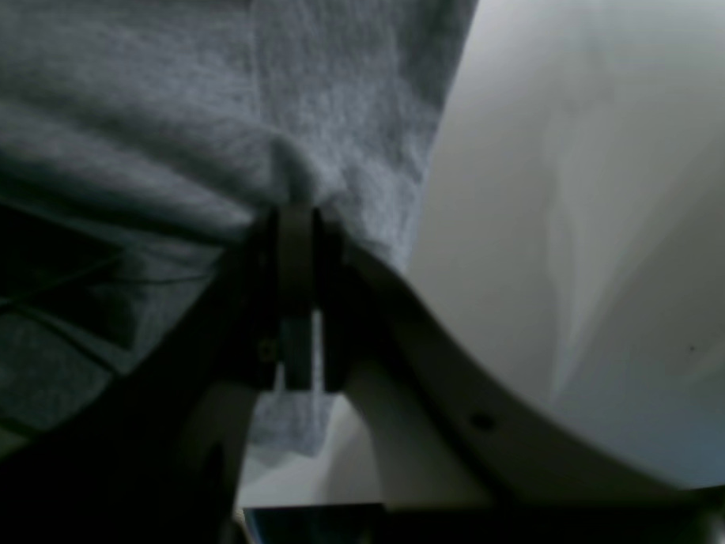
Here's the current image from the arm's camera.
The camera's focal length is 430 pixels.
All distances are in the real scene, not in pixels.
Length of the straight line joining the spot at 504,368 and the spot at 418,266?
About 10 cm.
Q: distance between the spot at 666,429 and the spot at 662,186?
About 21 cm.
Is the distance from the camera to the spot at 504,368 smaller than the distance from the camera to the spot at 666,429? Reply YES or NO.
YES.
Tell me how far it is between the spot at 701,12 and the spot at 702,269.
About 19 cm.
